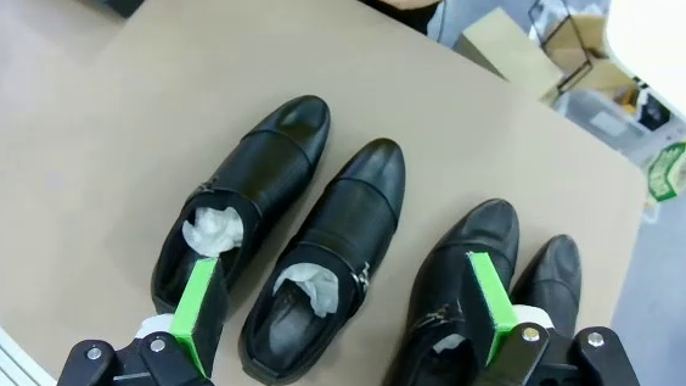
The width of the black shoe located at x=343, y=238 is 76 millimeters.
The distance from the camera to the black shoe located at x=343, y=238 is 381 millimeters.
